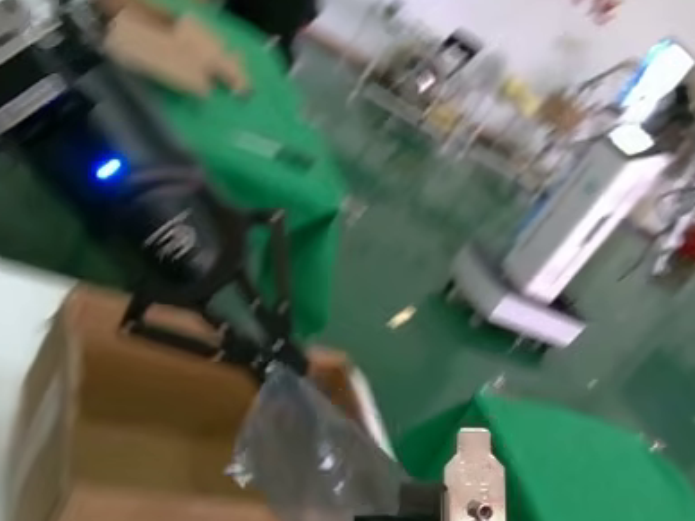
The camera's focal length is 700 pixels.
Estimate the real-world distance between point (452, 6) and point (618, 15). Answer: approx. 5.1 ft
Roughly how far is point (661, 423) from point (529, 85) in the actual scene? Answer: approx. 12.3 ft
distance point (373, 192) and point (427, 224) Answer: approx. 1.3 ft
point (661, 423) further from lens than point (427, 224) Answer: no
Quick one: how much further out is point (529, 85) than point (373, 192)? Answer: approx. 7.4 ft
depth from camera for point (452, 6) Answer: approx. 20.0 ft
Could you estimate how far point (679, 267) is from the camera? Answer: approx. 23.3 ft
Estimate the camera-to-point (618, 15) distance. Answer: approx. 20.5 ft
